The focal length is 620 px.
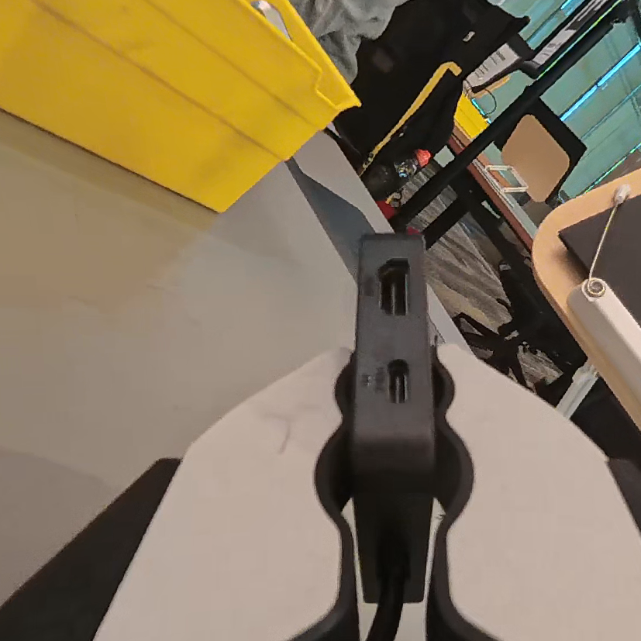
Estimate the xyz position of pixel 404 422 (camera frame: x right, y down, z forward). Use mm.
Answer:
(13, 16, 94)

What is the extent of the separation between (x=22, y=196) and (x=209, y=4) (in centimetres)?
10.9

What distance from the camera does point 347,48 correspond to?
1.21 m

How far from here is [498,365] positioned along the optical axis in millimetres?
3068

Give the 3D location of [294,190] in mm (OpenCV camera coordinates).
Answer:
(-16, -101, 532)

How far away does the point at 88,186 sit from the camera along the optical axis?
1.013 ft

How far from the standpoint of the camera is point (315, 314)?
0.39 meters

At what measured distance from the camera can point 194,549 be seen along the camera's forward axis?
0.08m

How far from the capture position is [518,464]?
0.09 meters

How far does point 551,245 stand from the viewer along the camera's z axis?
384 millimetres

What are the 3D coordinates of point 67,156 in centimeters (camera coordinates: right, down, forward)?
(-11.1, -7.1, 31.4)

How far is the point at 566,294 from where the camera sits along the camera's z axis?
14.29 inches

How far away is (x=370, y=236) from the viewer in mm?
127
